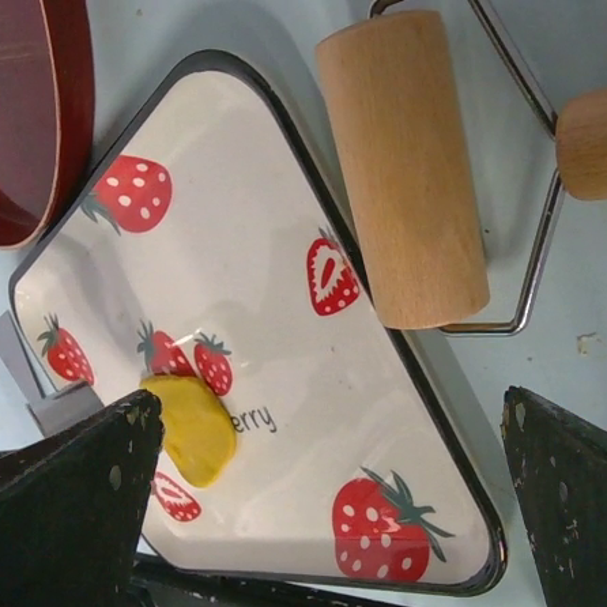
> What's the left-right separation from the fingertips to the yellow dough, in inches? Round it. Write numbers in words.
Three inches to the left.
> How long is a straight line from the fingertips to the white strawberry-print tray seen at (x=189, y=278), in inches? Round it. Write numbers in words.
Eight inches.
